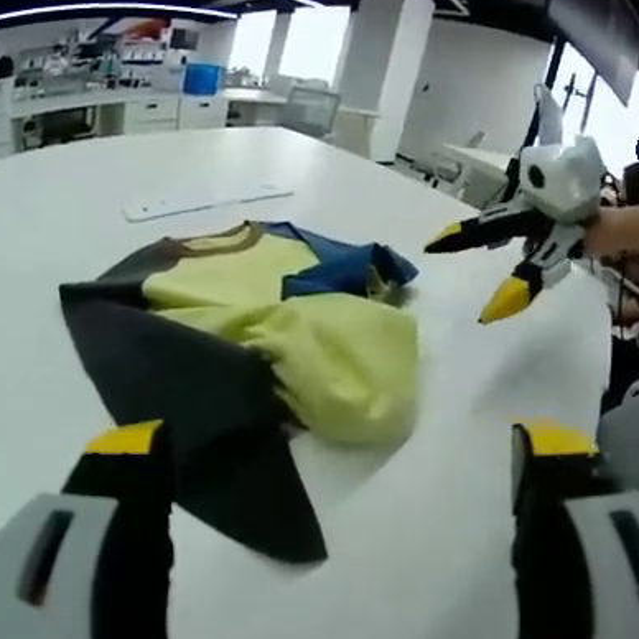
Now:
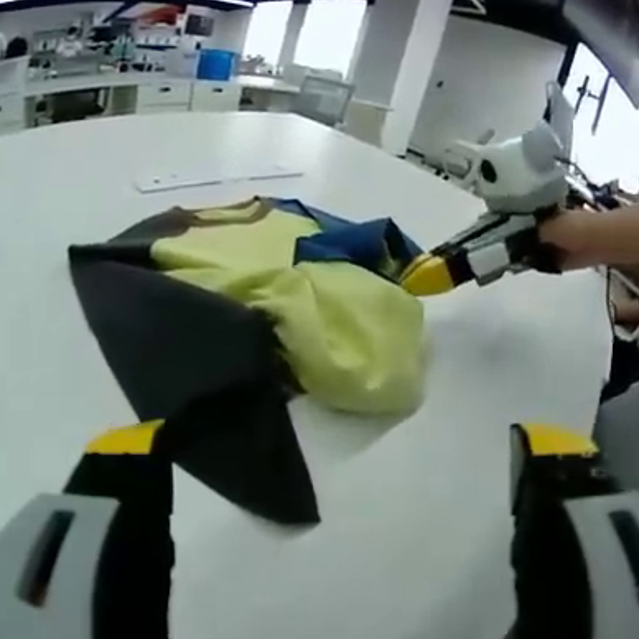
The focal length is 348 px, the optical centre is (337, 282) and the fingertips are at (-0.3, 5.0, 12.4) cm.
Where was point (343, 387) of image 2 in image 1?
[344, 420]
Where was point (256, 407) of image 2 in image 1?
[256, 448]
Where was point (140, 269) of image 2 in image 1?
[132, 309]
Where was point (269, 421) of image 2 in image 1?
[271, 461]
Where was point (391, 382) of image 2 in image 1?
[391, 411]
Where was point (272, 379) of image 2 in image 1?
[271, 419]
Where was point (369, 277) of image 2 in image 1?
[364, 305]
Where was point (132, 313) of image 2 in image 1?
[126, 356]
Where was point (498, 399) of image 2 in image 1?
[497, 417]
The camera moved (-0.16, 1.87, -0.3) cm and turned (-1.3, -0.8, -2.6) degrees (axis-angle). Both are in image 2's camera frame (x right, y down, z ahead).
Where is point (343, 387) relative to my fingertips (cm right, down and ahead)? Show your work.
Same point in image 1: (344, 420)
Lens distortion: too large to triangulate
Depth ~ 20.4 cm
Right of the camera ~ 0.4 cm
Down from the camera ~ 6.4 cm
From the fingertips = (right, down, depth) - fingertips = (0.4, 6.4, 20.4) - (-0.3, 5.0, 12.4) = (0.7, 1.4, 8.0) cm
Would the fingertips close on that exact spot? no
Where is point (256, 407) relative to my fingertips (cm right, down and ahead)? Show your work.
Same point in image 1: (256, 448)
Lens distortion: too large to triangulate
Depth ~ 19.9 cm
Right of the camera ~ -5.0 cm
Down from the camera ~ 7.6 cm
From the fingertips = (right, down, depth) - fingertips = (-5.0, 7.6, 19.9) - (-0.3, 5.0, 12.4) = (-4.7, 2.6, 7.5) cm
Would the fingertips close on that exact spot? no
